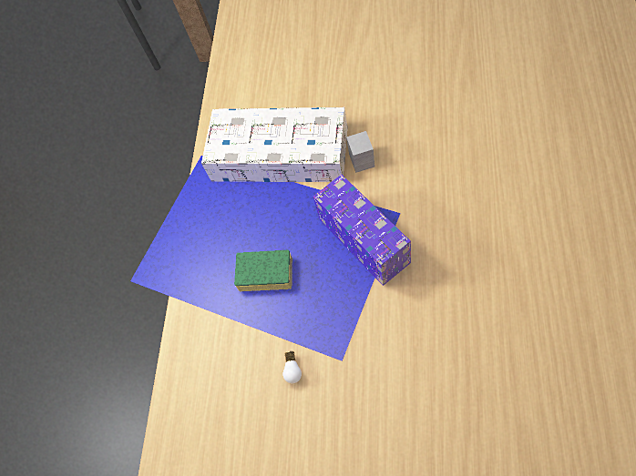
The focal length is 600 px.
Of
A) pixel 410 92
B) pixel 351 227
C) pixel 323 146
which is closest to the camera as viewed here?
pixel 351 227

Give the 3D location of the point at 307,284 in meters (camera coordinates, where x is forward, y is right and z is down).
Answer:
(1.054, -0.018, 0.081)

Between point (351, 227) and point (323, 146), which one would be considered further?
point (323, 146)

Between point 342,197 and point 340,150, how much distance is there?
113 millimetres

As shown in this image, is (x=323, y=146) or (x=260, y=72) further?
(x=260, y=72)

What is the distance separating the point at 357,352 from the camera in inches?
39.00

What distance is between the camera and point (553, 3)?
49.59 inches

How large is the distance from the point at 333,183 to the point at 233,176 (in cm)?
22.4

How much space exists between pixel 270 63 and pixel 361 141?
33.2cm

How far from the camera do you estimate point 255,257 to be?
105.4 cm

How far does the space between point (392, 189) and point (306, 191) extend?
0.527 feet

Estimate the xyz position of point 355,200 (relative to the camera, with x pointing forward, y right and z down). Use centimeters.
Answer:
(101.2, 6.4, -6.3)

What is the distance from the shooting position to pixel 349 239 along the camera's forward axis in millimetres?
1016

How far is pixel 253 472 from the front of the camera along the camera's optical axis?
3.051ft

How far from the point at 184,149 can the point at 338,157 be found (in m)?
1.305

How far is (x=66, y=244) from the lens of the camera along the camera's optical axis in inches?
84.26

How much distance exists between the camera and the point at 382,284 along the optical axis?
1.030m

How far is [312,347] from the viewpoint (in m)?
1.003

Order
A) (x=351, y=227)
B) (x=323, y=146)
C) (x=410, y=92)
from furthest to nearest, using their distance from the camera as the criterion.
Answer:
(x=410, y=92), (x=323, y=146), (x=351, y=227)

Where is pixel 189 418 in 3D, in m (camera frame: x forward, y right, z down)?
(0.980, -0.210, 0.294)

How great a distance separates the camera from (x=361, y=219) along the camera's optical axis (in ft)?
3.263

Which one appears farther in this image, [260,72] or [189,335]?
[260,72]

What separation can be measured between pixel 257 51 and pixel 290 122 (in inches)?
10.85
